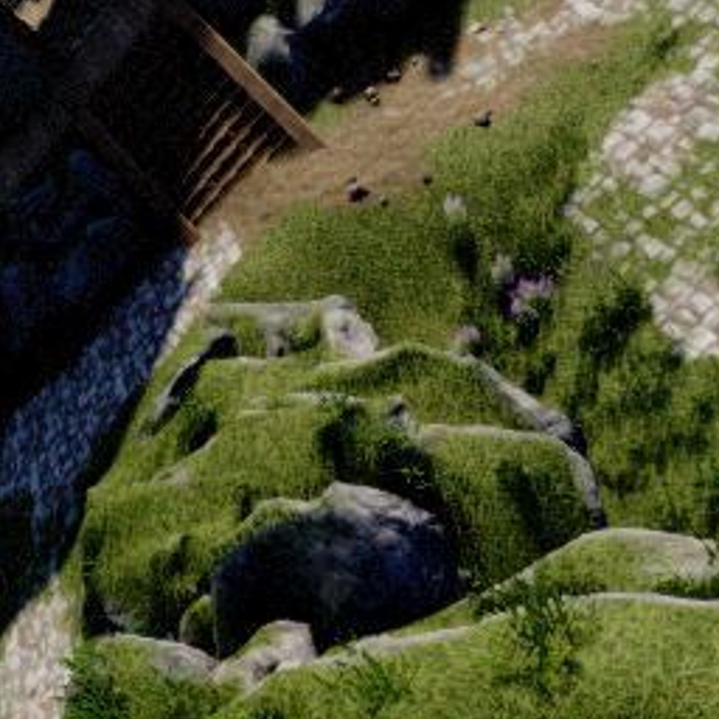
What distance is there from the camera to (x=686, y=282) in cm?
1329

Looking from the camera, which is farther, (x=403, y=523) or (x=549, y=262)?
(x=549, y=262)

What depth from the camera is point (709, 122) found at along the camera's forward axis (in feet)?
48.1

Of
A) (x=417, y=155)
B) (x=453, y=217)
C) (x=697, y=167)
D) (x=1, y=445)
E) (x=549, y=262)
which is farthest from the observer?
(x=1, y=445)

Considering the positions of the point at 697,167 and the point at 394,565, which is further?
the point at 697,167

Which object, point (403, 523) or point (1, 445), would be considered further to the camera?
point (1, 445)

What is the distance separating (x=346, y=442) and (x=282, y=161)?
8.15 metres

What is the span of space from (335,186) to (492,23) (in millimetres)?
5013

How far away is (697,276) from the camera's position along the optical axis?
13206mm

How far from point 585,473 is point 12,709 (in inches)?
406

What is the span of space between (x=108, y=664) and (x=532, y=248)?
31.5 feet

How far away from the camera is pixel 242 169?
63.5 feet

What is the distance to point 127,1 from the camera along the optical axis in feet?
73.5

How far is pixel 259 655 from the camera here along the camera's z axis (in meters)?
10.1

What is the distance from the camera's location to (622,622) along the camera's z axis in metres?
7.39

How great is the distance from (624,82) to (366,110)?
4974 millimetres

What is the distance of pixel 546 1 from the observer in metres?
19.1

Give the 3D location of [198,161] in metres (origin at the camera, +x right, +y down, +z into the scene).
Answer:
(-3.32, -3.84, 19.60)

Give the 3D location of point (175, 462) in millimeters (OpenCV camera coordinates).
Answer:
(-3072, 1806, 14958)

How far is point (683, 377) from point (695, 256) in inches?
79.4

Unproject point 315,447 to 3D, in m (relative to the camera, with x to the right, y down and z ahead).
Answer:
(-0.61, 1.32, 12.59)

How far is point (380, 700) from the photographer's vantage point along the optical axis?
24.9 ft

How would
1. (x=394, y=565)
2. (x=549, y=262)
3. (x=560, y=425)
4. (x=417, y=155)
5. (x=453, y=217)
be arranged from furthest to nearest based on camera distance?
(x=417, y=155) > (x=453, y=217) > (x=549, y=262) > (x=560, y=425) > (x=394, y=565)
